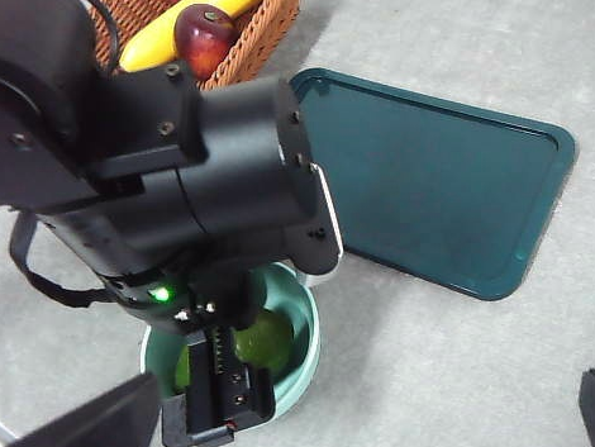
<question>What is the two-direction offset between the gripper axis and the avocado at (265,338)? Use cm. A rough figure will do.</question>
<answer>left 7 cm, down 11 cm</answer>
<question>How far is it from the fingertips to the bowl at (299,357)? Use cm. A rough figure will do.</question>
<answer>28 cm</answer>
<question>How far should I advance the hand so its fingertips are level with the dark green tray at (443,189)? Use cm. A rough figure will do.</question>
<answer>34 cm</answer>
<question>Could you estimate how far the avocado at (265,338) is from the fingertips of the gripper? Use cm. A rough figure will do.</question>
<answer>26 cm</answer>
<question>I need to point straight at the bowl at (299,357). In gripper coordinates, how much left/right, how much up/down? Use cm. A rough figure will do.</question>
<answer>left 5 cm, down 14 cm</answer>
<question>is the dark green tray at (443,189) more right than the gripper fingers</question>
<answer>yes</answer>
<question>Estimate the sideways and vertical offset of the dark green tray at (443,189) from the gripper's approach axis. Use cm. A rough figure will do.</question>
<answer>right 6 cm, down 5 cm</answer>
